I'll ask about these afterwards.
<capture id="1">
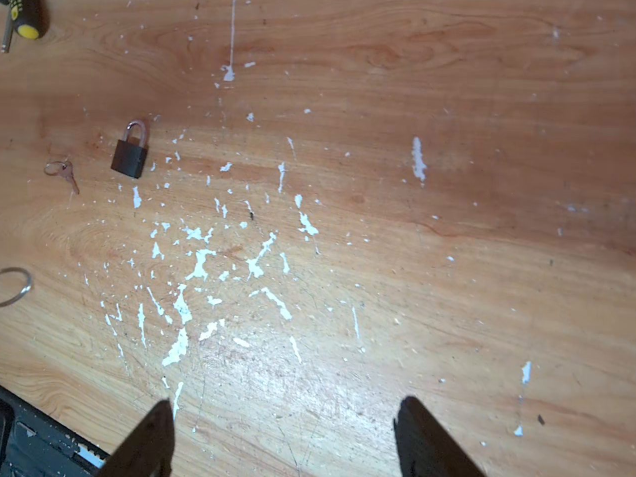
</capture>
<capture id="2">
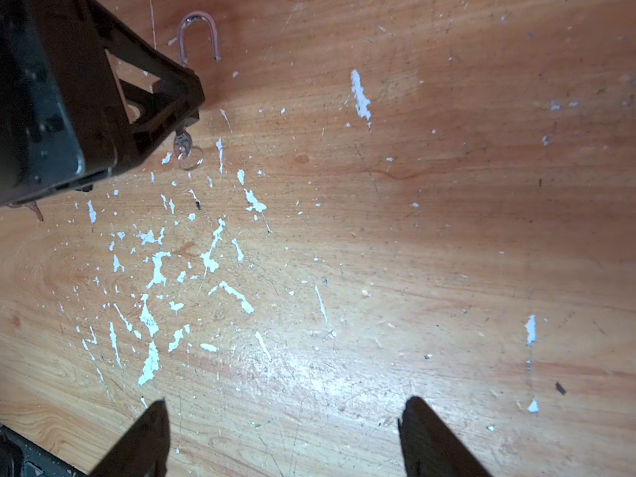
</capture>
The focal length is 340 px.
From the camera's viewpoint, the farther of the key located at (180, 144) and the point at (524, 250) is the key located at (180, 144).
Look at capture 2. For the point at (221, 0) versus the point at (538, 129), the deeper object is the point at (221, 0).
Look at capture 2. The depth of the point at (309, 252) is 209 millimeters.
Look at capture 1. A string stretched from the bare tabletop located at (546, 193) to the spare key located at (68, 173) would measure 429 millimeters.
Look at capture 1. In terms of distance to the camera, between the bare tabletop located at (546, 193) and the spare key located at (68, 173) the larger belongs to the spare key.
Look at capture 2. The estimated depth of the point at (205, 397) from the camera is 246 millimeters.
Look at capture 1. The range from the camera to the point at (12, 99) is 371 millimeters.
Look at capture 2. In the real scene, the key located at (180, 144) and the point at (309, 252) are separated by 116 millimeters, point to point.
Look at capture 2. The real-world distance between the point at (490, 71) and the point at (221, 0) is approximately 182 millimeters.
